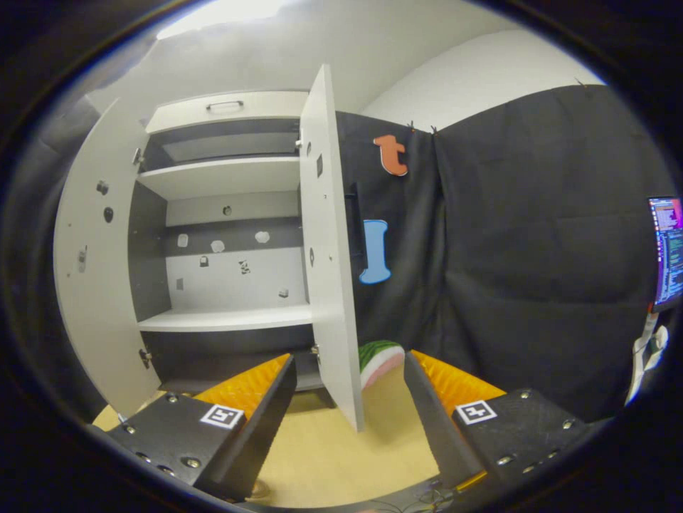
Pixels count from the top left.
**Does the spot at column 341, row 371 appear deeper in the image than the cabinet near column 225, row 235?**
Nope.

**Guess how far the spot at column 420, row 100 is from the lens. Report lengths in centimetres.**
129.2 centimetres.

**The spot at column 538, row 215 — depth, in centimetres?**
67.5 centimetres.

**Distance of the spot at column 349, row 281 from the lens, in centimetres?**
27.9 centimetres.

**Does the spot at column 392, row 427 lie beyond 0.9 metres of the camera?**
Nope.

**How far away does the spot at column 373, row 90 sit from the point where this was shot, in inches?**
69.0 inches.

